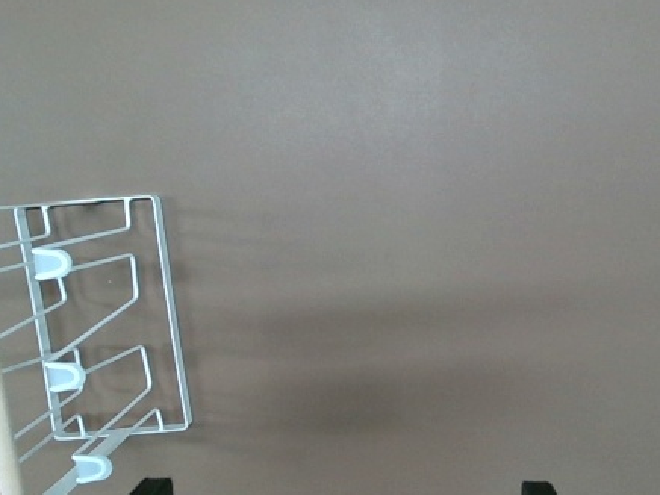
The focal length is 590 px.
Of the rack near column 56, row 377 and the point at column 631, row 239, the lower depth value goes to the rack near column 56, row 377.
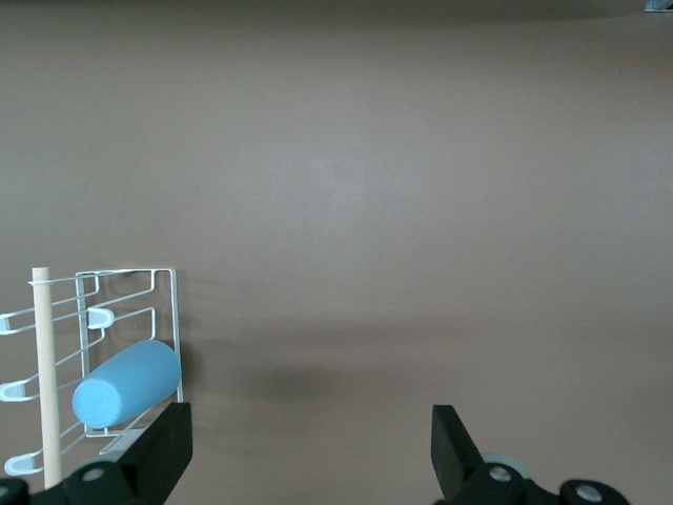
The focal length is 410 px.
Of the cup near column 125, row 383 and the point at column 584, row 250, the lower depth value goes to the cup near column 125, row 383.
